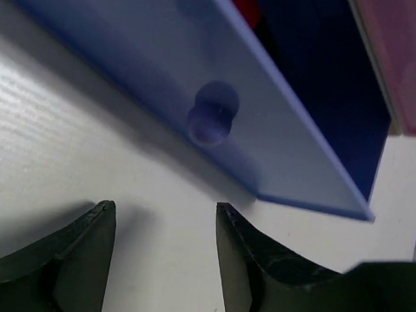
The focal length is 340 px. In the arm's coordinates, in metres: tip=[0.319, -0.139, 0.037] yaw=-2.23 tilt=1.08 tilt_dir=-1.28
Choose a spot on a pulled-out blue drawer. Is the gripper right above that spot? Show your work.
Pulled-out blue drawer: at (122, 46)
Spot straight below the gripper: (127, 202)
Offset right in the picture ~ -0.021 m
Offset up in the picture ~ 0.066 m
Picture right, in the arm's axes = (cos(yaw), sin(yaw)) = (cos(-2.23), sin(-2.23)) = (-0.612, -0.790)
Picture up, in the arm's axes = (-sin(yaw), cos(yaw)) = (0.790, -0.612)
Move = offset right * picture right + offset up * picture up = -0.021 * (-0.612, -0.790) + 0.066 * (0.790, -0.612) = (0.065, -0.024) m
Goal = tip + move = (0.319, -0.139) + (0.065, -0.024) = (0.384, -0.163) m
Distance to move = sqrt(0.065**2 + (-0.024)**2) = 0.069 m
Lined up (within 0.02 m)? 0.069 >= 0.02, so no
